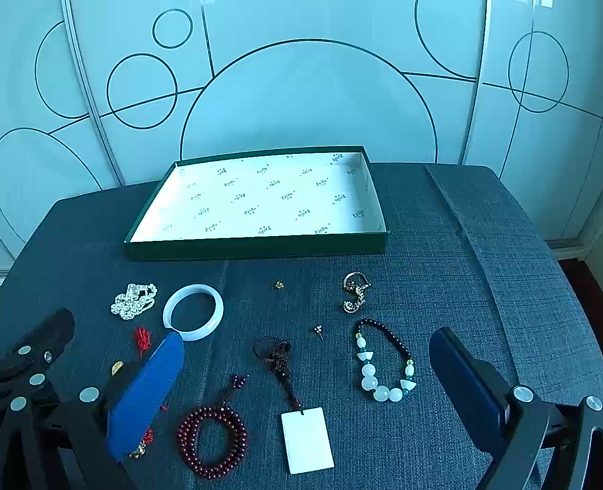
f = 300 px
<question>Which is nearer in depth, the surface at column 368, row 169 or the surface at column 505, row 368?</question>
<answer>surface at column 505, row 368</answer>
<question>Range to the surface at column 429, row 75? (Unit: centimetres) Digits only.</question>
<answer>41.3</answer>
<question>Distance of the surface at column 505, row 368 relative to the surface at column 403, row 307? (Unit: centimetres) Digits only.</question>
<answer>12.8</answer>
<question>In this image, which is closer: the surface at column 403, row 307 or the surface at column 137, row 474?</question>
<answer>surface at column 137, row 474</answer>
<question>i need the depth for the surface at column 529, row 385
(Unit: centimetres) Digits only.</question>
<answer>20.0</answer>
